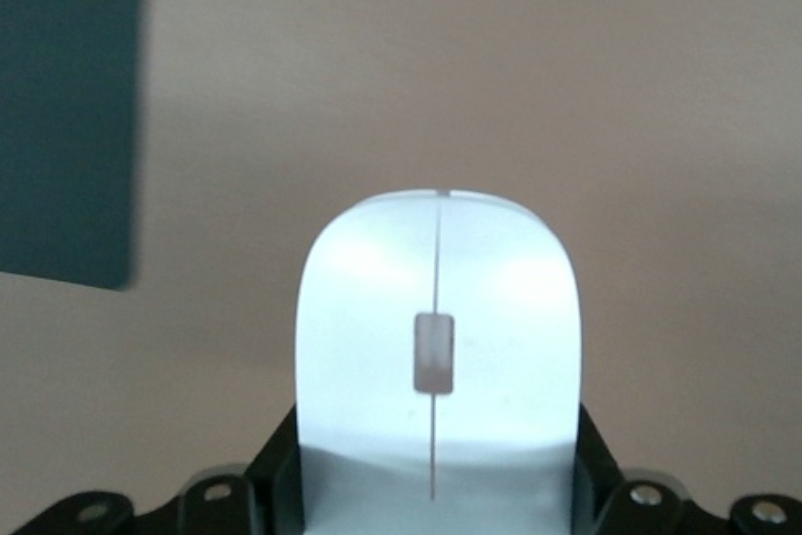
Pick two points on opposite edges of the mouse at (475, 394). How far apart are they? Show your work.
Actual size ≈ 5.6 cm
Edge pixels: (297, 394), (579, 394)
Apparent size = 579 - 297 = 282 px
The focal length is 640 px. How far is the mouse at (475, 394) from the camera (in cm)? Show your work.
Depth = focal length × actual size / apparent size = 640 × 5.6 / 282 = 12.7 cm
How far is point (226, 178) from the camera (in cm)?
35.7
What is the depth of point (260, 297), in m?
0.366
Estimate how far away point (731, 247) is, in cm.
33.9
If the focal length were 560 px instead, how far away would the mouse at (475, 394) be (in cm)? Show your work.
Depth = focal length × actual size / apparent size = 560 × 5.6 / 282 = 11.1 cm
